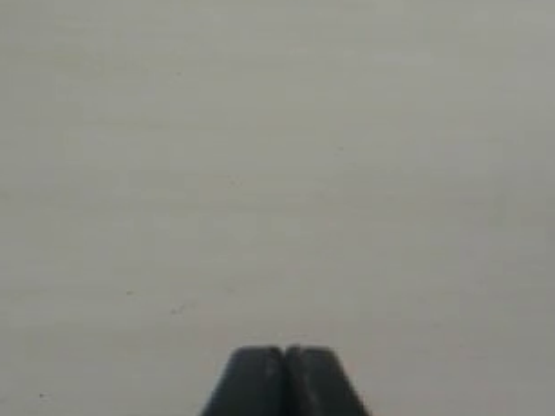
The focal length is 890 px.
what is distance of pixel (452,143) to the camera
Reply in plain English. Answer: The depth is 49.3 cm.
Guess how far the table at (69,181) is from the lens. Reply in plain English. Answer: Estimated at 44.4 cm.
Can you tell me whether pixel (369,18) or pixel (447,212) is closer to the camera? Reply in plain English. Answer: Pixel (447,212) is nearer.
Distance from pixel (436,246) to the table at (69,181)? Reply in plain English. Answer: Around 18.3 cm, point to point.
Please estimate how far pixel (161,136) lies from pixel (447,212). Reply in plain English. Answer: Estimated: 15.8 cm.
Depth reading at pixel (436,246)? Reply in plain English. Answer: About 42.0 cm.
